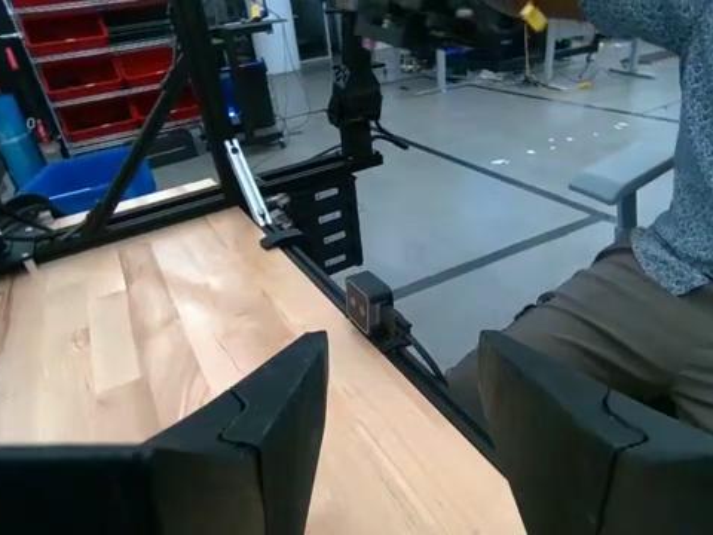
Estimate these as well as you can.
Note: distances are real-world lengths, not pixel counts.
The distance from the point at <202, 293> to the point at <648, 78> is 565 centimetres.
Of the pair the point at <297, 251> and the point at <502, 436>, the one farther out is the point at <297, 251>.
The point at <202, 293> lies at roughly 57 centimetres from the camera.
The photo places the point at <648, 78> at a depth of 484 centimetres.
